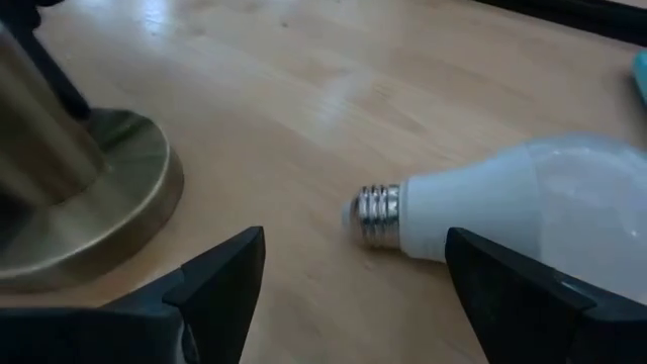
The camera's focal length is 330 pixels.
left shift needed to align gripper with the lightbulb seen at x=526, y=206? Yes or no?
no
